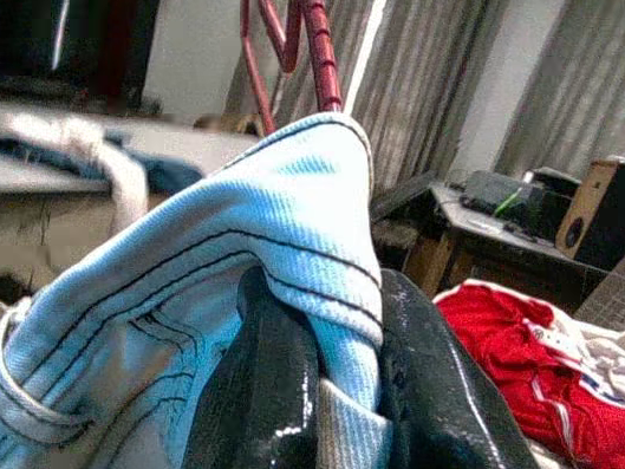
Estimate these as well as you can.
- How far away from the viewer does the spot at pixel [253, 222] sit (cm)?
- About 7.7 cm.
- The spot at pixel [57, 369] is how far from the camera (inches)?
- About 4.2 in.
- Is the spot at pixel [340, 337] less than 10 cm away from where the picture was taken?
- Yep.
